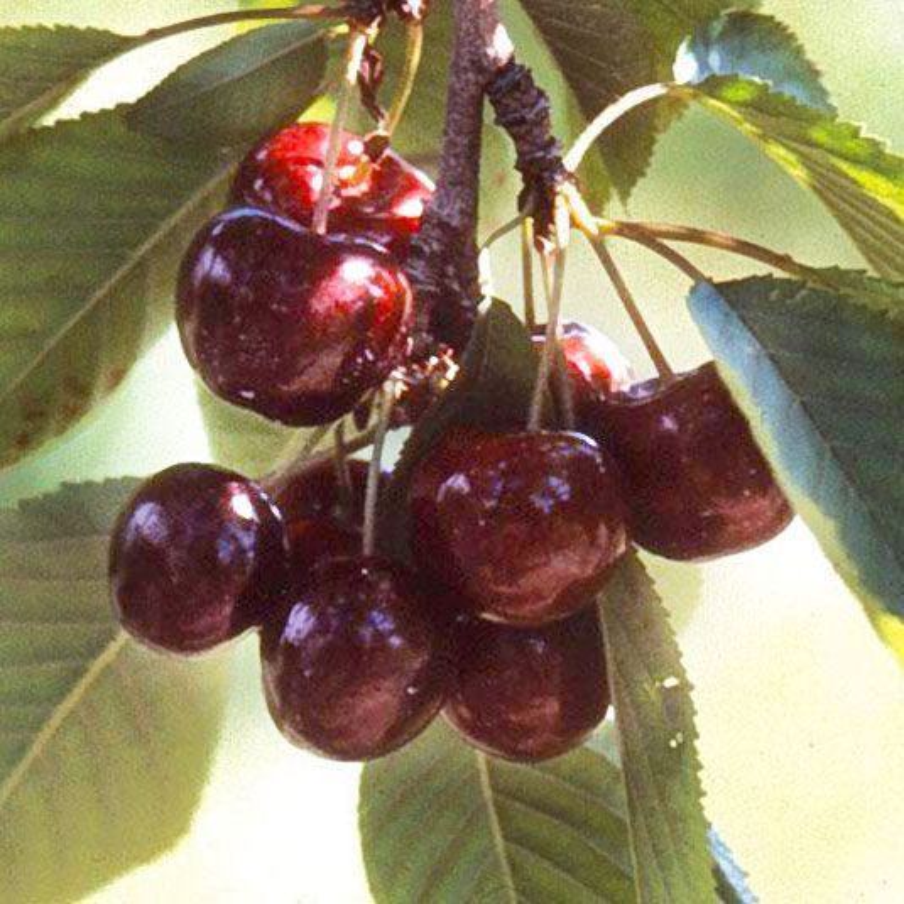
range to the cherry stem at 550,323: 334 mm
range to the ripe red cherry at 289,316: 325 mm
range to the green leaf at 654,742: 335 mm
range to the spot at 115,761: 403 mm
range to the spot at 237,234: 328 mm
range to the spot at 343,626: 327 mm
